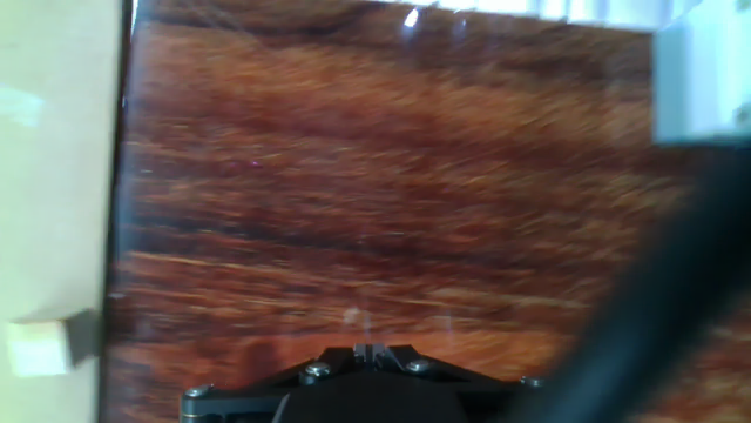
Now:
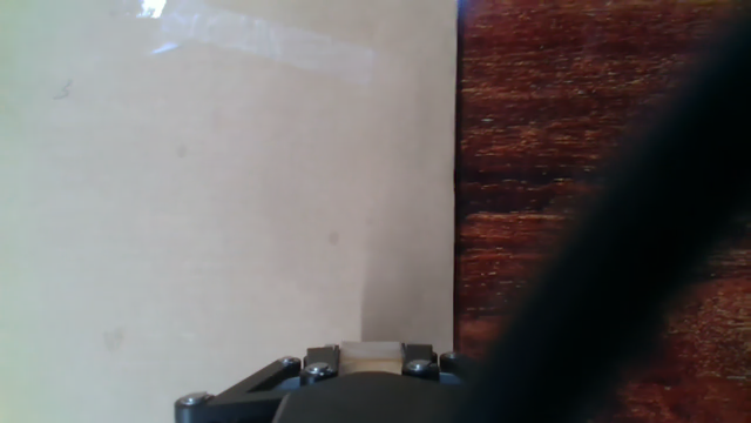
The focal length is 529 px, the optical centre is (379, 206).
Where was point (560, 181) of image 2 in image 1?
[206, 232]
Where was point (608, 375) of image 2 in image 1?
hidden
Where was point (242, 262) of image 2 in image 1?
out of view
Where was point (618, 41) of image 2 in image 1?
[263, 118]
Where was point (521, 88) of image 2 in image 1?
[177, 148]
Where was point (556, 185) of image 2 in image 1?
[202, 235]
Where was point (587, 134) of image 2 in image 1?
[231, 194]
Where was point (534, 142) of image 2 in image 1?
[185, 195]
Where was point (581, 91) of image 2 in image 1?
[228, 157]
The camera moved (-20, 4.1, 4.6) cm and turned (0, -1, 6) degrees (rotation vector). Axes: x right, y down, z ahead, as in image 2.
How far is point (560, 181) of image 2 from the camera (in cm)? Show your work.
Match in image 1: (206, 232)
Lens distortion: small
Corrected for the turn = (206, 232) rotated by (0, 1, -6) degrees = (220, 249)
Shift in x = 220 - 560 = -340 px
Pixels from centre = 220 - 379 = -159 px
Depth = (focal length * move right - pixels from centre * move ahead) / shift = (529 * (-20) - (-159) * 4.6) / (-340) = (-10580 - (-731.4)) / (-340) = -9848.6 / (-340) = 29.0 cm
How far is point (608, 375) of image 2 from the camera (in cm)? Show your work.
Match in image 1: hidden, so can't triangulate
Estimated depth ~ 29.4 cm
